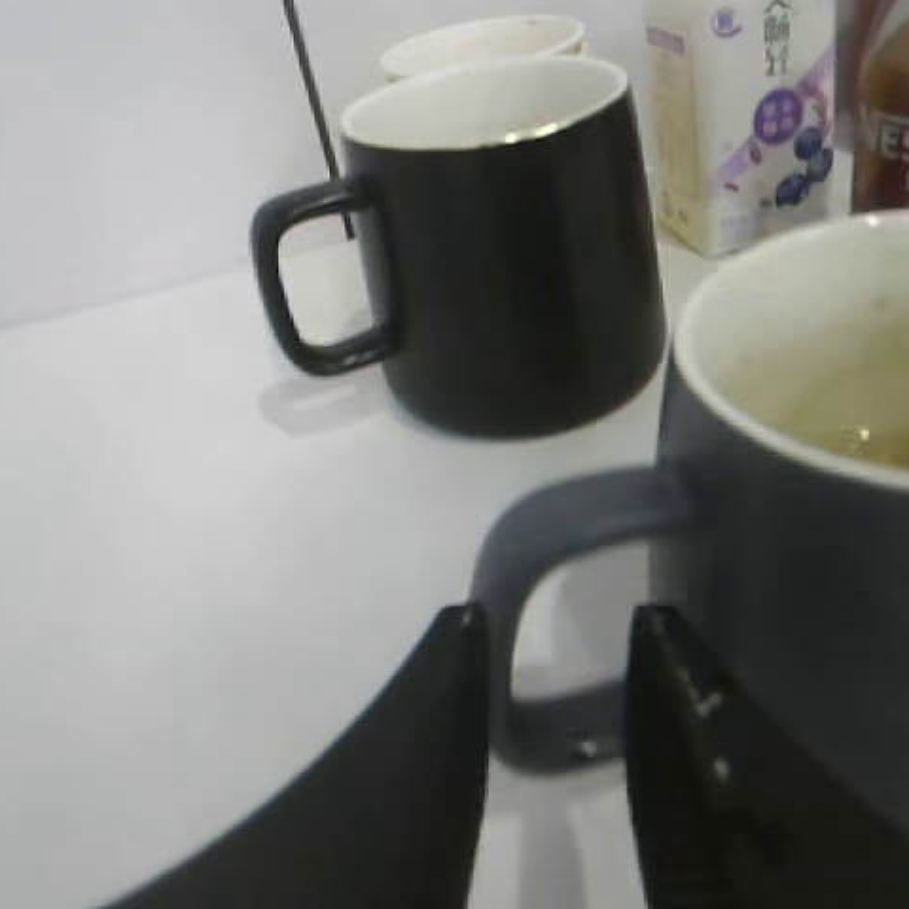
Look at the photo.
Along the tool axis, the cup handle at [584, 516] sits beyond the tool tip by 1.7 cm.
